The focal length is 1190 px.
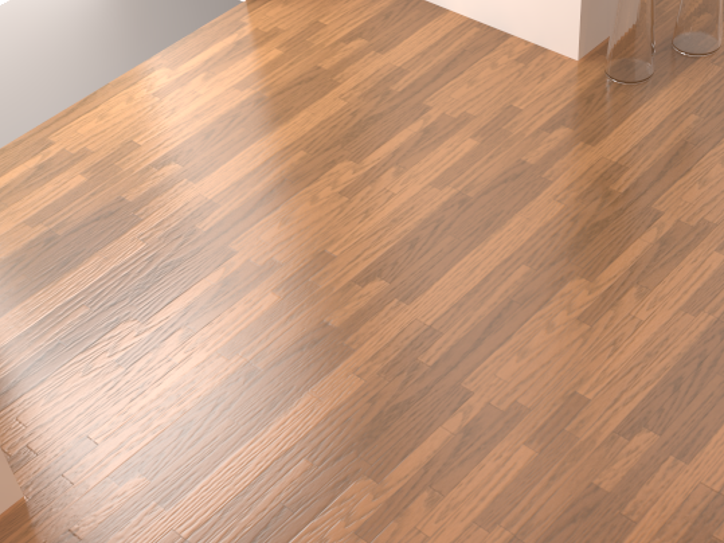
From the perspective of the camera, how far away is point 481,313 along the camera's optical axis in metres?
2.93

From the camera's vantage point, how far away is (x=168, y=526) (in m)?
2.54

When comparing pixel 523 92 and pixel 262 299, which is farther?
pixel 523 92

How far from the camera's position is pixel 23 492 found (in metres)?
2.64

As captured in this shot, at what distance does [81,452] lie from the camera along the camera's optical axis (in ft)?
8.90

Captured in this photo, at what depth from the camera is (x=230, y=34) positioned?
3.96 meters

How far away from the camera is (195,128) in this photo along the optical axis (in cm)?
359

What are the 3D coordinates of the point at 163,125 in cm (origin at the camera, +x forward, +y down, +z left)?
(362, -44, 60)

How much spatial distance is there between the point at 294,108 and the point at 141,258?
2.44ft

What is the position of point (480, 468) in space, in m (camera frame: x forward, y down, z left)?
(2.58, 0.43, -0.26)

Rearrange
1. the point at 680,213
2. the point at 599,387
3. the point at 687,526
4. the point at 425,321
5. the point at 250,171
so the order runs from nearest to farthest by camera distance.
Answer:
the point at 687,526, the point at 599,387, the point at 425,321, the point at 680,213, the point at 250,171

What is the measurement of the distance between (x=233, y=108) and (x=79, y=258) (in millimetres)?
738

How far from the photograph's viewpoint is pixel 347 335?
2.91 m

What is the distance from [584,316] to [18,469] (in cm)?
138

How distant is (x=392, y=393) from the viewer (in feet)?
9.07

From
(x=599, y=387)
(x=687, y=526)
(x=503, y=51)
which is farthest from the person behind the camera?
(x=503, y=51)

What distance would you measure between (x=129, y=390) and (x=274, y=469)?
45cm

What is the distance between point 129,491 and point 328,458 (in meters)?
0.44

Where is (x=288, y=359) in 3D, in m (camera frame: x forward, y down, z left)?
(2.87, 0.21, 0.18)

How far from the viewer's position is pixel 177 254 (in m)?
3.19

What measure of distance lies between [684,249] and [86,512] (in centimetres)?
160

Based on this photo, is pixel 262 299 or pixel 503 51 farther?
pixel 503 51
